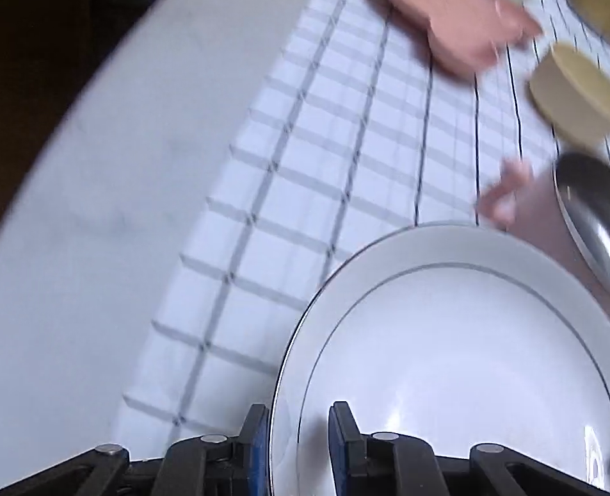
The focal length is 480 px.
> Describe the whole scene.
A white plate with a thin dark rim line lies on a white cloth with a dark grid pattern, spread over a pale table. To the right are a pink cup-like object with a shiny metallic interior and a pale yellow cup or bowl, with a flat pink item at the top. Black gripper fingers show along the bottom edge, and the area beyond the table at the upper left is dark.
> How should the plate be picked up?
Grip it gently by the rim and keep it level, taking care not to knock the pink cup beside it.
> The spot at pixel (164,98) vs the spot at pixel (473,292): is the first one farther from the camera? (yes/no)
Yes
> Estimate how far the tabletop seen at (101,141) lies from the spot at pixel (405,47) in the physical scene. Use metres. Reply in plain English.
0.285m or so.
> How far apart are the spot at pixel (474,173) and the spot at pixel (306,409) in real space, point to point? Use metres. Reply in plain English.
Estimated: 0.264m.
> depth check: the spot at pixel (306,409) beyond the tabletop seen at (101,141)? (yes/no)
No
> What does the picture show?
A robot gripper's view of a white plate, a pink cup and other tableware on a checked cloth on a pale table.
